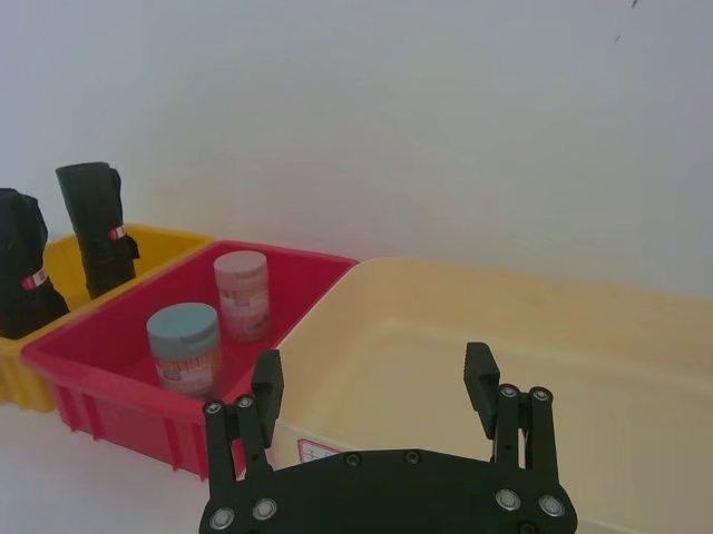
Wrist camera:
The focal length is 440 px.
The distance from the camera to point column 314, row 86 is 46 centimetres.
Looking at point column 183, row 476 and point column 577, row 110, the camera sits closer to point column 183, row 476.
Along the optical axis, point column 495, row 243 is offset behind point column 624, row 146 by 8 centimetres.
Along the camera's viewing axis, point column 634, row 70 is 35 centimetres out.
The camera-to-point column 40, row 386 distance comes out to 33 centimetres.
